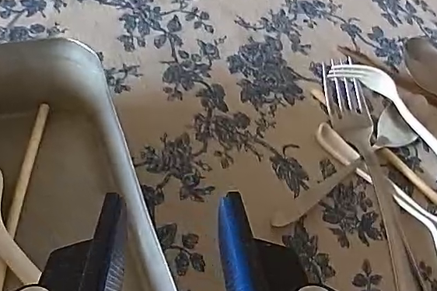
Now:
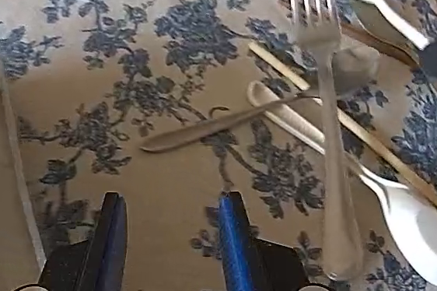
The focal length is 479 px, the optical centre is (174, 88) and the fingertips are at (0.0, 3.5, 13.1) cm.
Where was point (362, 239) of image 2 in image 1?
[415, 268]
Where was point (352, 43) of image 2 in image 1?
[401, 93]
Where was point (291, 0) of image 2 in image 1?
[348, 48]
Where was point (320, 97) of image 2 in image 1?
[375, 143]
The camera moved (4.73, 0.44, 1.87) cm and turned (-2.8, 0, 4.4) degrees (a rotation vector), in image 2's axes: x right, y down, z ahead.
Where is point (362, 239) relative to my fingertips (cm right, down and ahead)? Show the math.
Match in image 1: (415, 268)
Lens distortion: too large to triangulate
Depth ≈ 21.0 cm
Right of the camera ≈ 9.1 cm
Down from the camera ≈ 7.3 cm
Offset = (right, down, depth) - fingertips = (9.1, 7.3, 21.0) - (0.0, 3.5, 13.1) = (9.1, 3.8, 7.9) cm
Between the fingers? no
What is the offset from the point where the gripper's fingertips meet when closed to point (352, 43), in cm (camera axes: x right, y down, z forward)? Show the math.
Match in image 1: (401, 93)
Lens distortion: too large to triangulate
Depth ≈ 30.5 cm
Right of the camera ≈ 12.0 cm
Down from the camera ≈ -3.0 cm
Offset = (right, down, depth) - fingertips = (12.0, -3.0, 30.5) - (0.0, 3.5, 13.1) = (12.0, -6.5, 17.4) cm
Between the fingers? no
